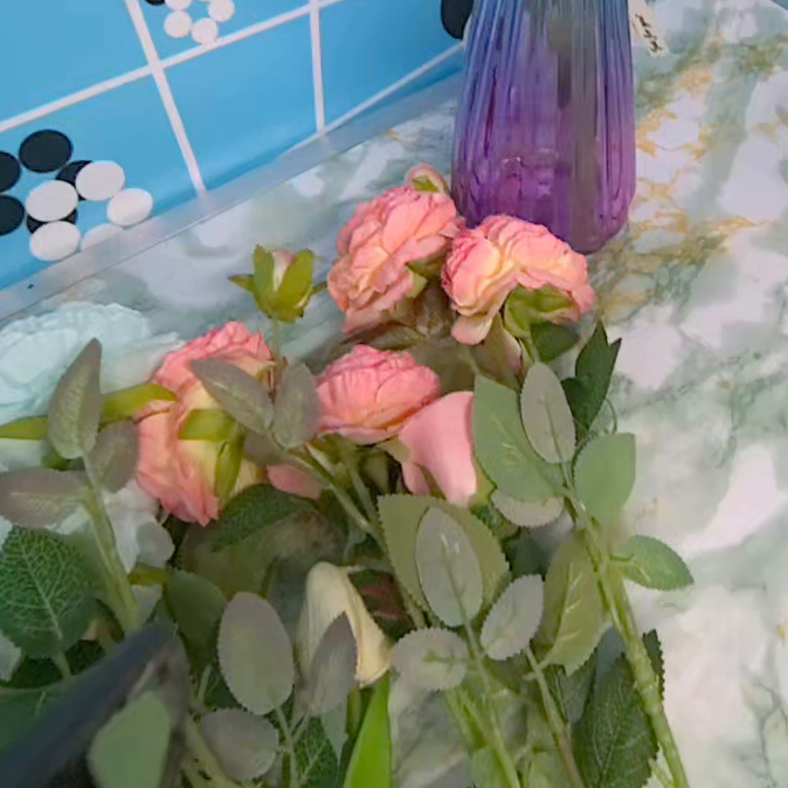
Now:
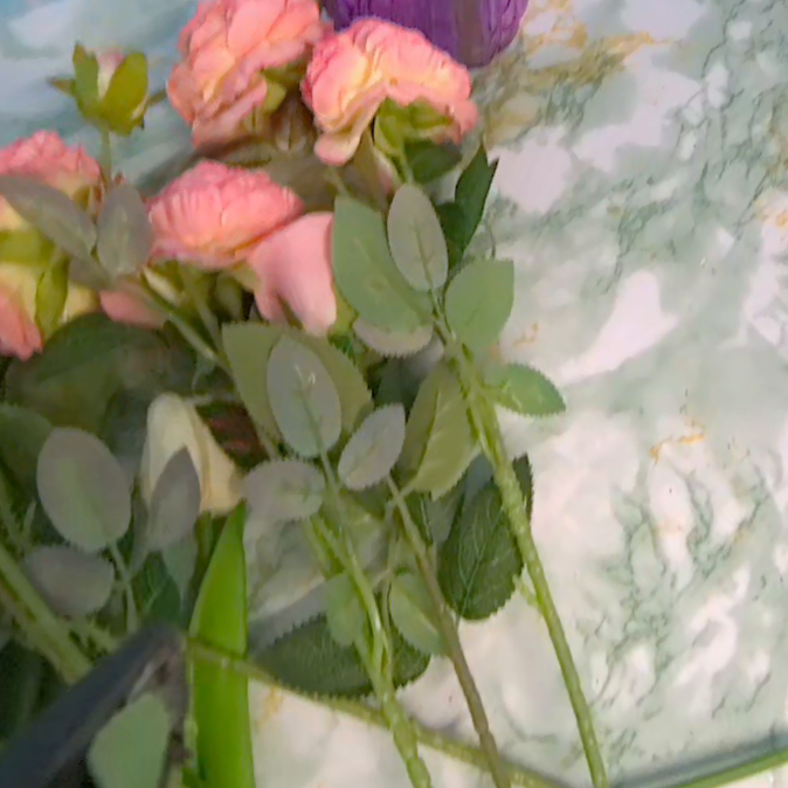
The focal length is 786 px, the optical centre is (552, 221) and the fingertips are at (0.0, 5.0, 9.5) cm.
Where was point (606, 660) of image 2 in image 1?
out of view
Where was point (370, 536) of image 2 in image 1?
[508, 710]
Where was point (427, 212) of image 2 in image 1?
[555, 388]
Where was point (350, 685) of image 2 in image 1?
out of view
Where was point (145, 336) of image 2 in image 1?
[304, 507]
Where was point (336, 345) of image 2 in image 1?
[476, 515]
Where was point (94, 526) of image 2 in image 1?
[261, 690]
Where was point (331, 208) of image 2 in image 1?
[471, 386]
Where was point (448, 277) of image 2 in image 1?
[576, 450]
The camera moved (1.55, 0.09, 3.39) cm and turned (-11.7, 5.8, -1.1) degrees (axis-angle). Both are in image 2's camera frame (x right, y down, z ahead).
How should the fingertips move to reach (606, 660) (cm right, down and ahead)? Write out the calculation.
Match in image 1: out of view, so can't triangulate
Depth ≈ 29.2 cm
Right of the camera ≈ 2.0 cm
Down from the camera ≈ 15.3 cm
From the fingertips = (right, down, depth) - fingertips = (2.0, 15.3, 29.2) - (0.0, 5.0, 9.5) = (2.0, 10.3, 19.7) cm
Between the fingers? no
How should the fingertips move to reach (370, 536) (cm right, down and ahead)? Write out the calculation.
Match in image 1: (508, 710)
Lens distortion: small
With the camera's turn undone = (508, 710) rotated by (11.7, -5.8, 1.1) degrees = (428, 512)
Disparity in x = 428 - 370 = 58 px
Pixels from centre = 428 - 552 = -124 px
Depth = (focal length · move right - pixels from centre · move ahead) / disparity = (786 · 1.55 - (-124) · 3.39) / 58 = (1218.3 - (-420.36)) / 58 = 1638.66 / 58 = 28.3 cm
Right of the camera ≈ -6.6 cm
Down from the camera ≈ 10.6 cm
From the fingertips = (right, down, depth) - fingertips = (-6.6, 10.6, 28.3) - (0.0, 5.0, 9.5) = (-6.6, 5.6, 18.8) cm
Between the fingers? no
